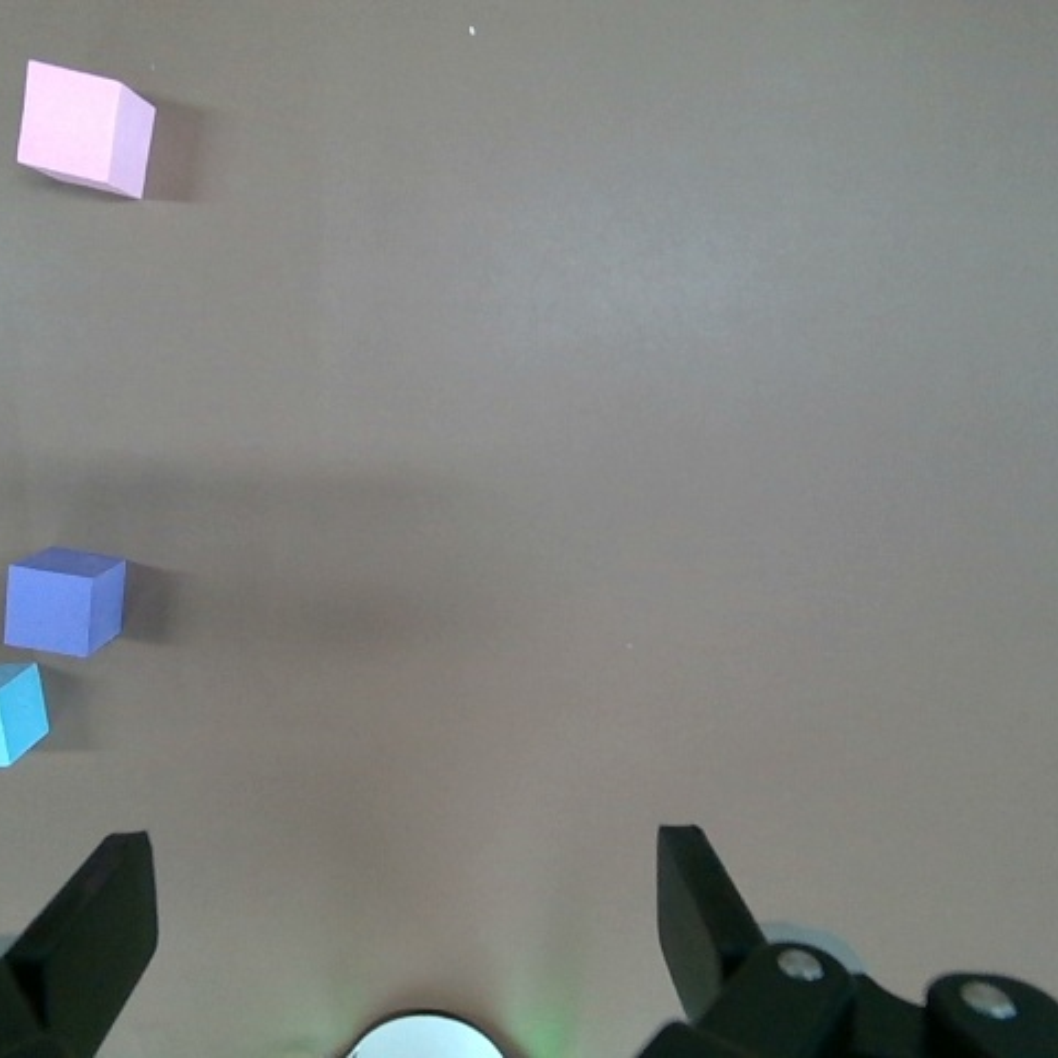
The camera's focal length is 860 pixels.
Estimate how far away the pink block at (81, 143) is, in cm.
52.6
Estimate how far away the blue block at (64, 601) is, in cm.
63.4
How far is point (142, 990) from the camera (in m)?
0.734
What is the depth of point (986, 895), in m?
0.695
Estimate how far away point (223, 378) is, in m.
0.625
